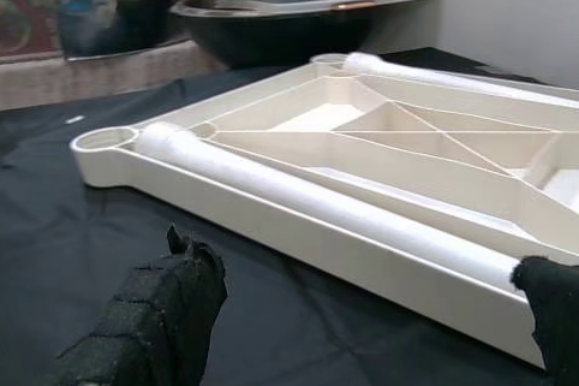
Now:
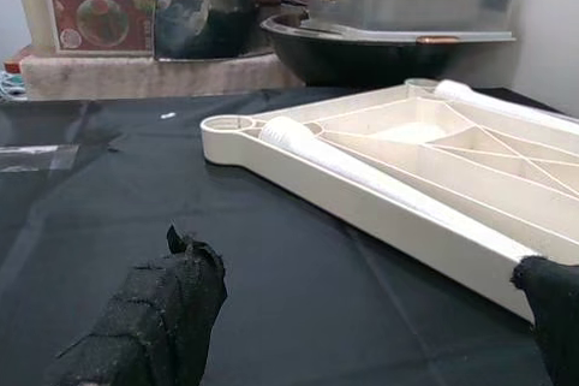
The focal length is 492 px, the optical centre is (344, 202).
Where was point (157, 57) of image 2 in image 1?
[67, 56]
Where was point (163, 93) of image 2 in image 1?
[81, 94]
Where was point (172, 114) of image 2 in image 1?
[80, 118]
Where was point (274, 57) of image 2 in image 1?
[193, 42]
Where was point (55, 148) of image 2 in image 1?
out of view
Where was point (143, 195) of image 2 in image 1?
[39, 212]
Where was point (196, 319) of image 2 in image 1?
on the gripper
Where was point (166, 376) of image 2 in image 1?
on the gripper
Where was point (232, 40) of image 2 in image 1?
[147, 29]
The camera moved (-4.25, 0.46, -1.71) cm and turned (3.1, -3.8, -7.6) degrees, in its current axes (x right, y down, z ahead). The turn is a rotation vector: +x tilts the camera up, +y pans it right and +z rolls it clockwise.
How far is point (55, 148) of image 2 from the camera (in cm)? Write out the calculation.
Match in image 1: out of view, so can't triangulate
Depth by eye: about 48.7 cm
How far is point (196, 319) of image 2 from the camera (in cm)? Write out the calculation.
Match in image 1: it moves with the camera, so can't triangulate
Depth by eye: about 8.9 cm
